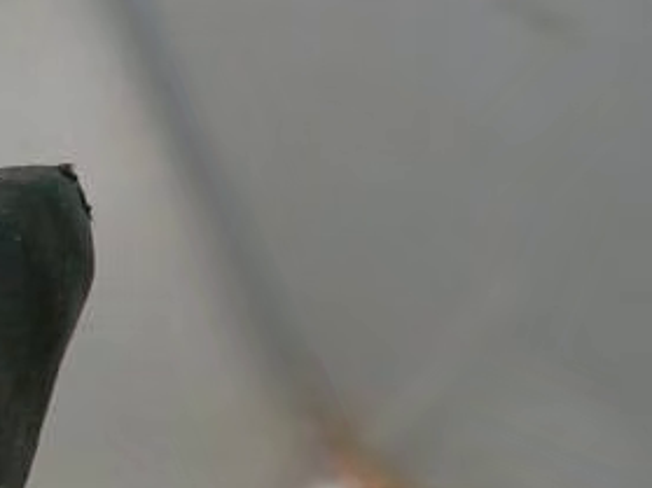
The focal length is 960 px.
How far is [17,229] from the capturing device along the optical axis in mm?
81

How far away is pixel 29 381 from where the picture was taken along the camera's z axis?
0.280 ft

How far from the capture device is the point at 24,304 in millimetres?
82

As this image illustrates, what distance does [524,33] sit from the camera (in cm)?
30.3
